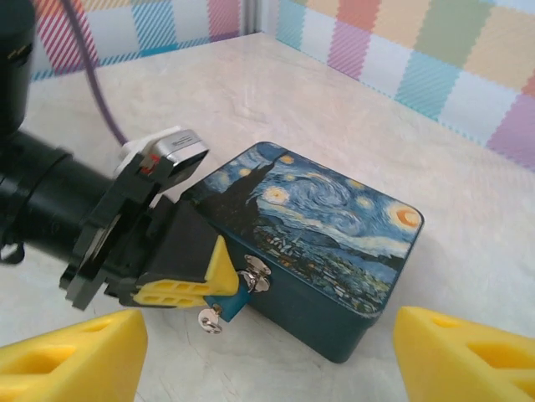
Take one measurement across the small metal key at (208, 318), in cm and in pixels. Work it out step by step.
Physical span ≈ 1.6 cm
Edge pixels: (207, 308), (211, 332)
Span in pixels = √((211 − 207)² + (332 − 308)²) = 24 px
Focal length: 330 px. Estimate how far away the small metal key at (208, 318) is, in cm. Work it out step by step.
Depth = focal length × physical span / span in pixels = 330 × 1.6 / 24 = 22.0 cm
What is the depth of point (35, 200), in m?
0.168
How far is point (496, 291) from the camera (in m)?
0.317
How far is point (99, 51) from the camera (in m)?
0.658
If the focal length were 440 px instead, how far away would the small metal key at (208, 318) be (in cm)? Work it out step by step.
Depth = focal length × physical span / span in pixels = 440 × 1.6 / 24 = 29.3 cm
